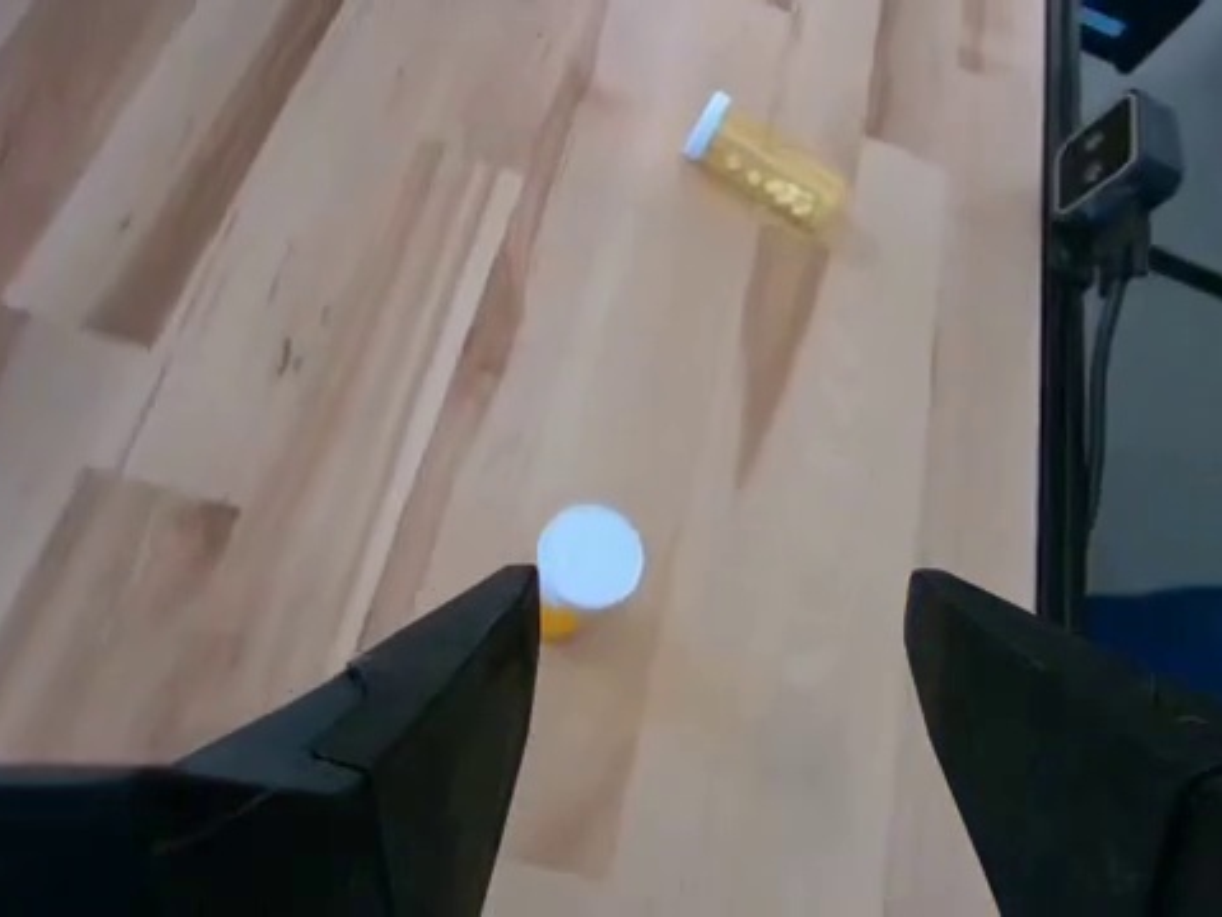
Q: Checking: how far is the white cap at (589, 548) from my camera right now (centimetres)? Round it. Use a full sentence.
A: From the viewpoint of this photo, the white cap at (589, 548) is 20 cm away.
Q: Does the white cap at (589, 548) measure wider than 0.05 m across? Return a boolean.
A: False
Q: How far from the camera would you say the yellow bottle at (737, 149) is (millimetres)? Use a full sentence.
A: The range from the camera to the yellow bottle at (737, 149) is 345 mm.
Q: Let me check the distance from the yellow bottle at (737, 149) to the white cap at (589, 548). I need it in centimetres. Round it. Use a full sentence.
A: In the real scene, the yellow bottle at (737, 149) and the white cap at (589, 548) are separated by 21 cm, point to point.
